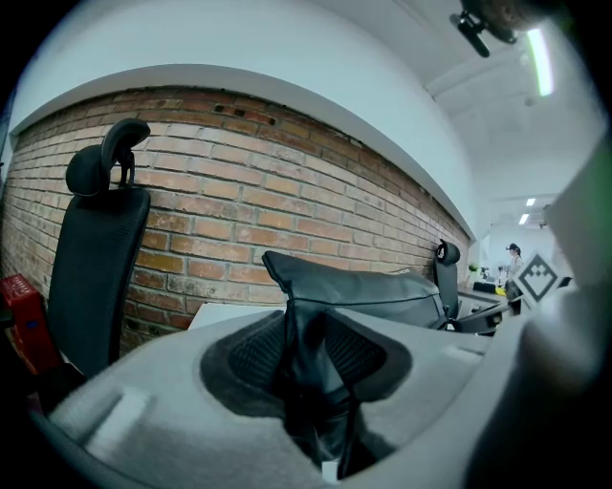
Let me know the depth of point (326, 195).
19.6 inches

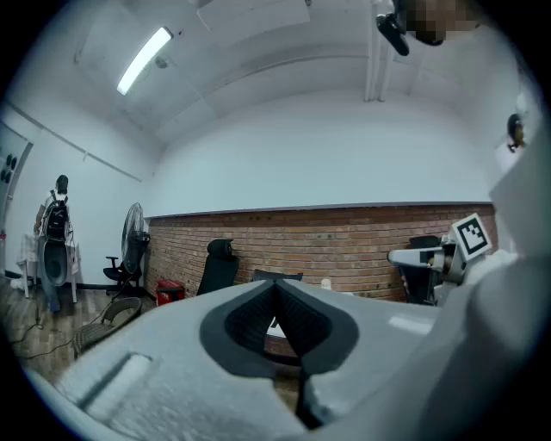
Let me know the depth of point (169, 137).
76.2 inches

